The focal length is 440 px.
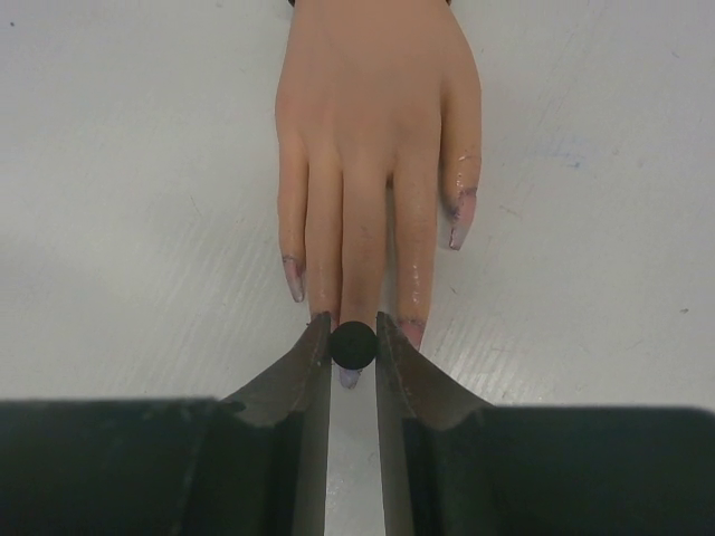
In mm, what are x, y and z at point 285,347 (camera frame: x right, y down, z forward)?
(-32, 32, 191)

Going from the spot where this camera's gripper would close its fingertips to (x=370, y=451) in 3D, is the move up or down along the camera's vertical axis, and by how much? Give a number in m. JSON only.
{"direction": "down", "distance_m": 0.058}

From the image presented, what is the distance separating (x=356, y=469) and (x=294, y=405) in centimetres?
12.5

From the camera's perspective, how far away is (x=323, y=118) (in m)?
0.172

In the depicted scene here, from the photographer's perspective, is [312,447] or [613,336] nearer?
[312,447]

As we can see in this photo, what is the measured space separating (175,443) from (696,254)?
0.223 meters

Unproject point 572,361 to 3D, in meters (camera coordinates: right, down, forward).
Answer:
(0.091, 0.037, 0.184)

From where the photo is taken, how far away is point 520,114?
0.650 feet

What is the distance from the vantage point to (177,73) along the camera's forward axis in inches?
8.20

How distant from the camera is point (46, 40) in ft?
0.702

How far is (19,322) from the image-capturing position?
0.651 ft

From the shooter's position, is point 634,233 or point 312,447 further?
point 634,233

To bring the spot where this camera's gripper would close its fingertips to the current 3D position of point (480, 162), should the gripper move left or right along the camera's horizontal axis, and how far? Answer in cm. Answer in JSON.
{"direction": "right", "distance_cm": 5.2}

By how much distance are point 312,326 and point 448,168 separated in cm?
9.1

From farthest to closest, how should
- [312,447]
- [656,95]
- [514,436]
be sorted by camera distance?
[656,95] > [312,447] > [514,436]

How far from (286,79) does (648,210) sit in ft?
0.546

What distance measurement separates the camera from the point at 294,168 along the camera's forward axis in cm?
18.3

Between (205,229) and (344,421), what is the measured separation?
10.6cm

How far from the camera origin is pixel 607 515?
29 mm

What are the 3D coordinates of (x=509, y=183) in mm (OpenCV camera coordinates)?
(68, -40, 195)

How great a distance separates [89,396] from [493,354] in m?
0.179

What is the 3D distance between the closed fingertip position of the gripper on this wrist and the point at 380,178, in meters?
0.060

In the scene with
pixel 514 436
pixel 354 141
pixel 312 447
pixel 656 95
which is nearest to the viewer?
pixel 514 436

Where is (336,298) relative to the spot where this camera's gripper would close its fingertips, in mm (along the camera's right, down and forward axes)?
(-8, -7, 31)

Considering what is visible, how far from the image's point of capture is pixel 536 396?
7.22 inches

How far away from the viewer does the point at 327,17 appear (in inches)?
6.79

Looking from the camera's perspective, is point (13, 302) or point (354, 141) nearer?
point (354, 141)
